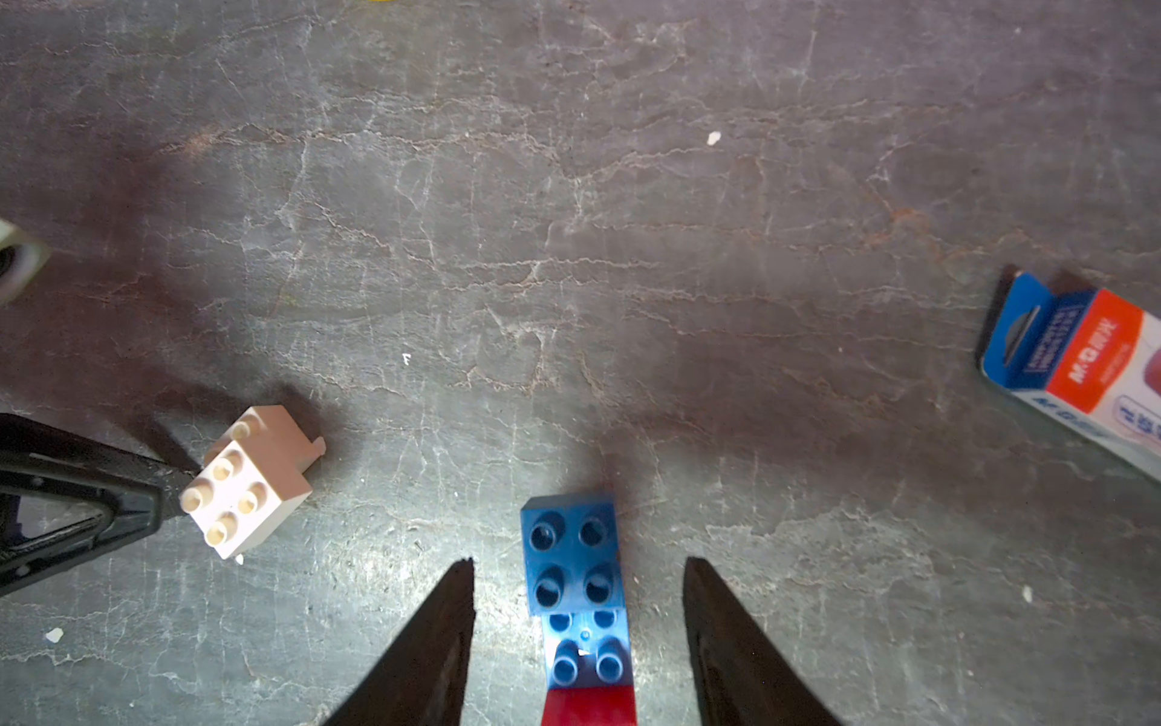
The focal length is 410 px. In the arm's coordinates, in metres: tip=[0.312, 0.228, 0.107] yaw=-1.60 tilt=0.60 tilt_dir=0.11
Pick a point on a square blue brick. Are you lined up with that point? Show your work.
Square blue brick: pixel (566, 523)
Spot straight below the gripper: (586, 540)
Gap right in the picture ≈ -0.007 m
Gap up in the picture ≈ 0.005 m
Picture right, in the arm's axes = (cos(yaw), sin(yaw)) = (cos(-1.60), sin(-1.60)) = (-0.029, -1.000)
Picture up, in the arm's axes = (-sin(yaw), cos(yaw)) = (1.000, -0.029)
Move = gap right × picture right + gap up × picture up = -0.007 × (-0.029, -1.000) + 0.005 × (1.000, -0.029) = (0.005, 0.007) m
New position = tip + move = (0.312, 0.228) + (0.005, 0.007) = (0.317, 0.235) m
Distance to move = √(0.005² + 0.007²) = 0.009 m
Lined up (within 0.02 m)? 0.009 < 0.02, so yes
